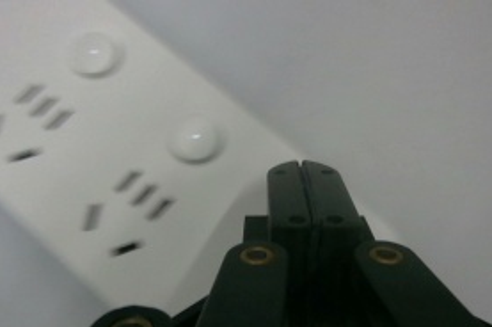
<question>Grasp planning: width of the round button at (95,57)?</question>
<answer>1.4 cm</answer>
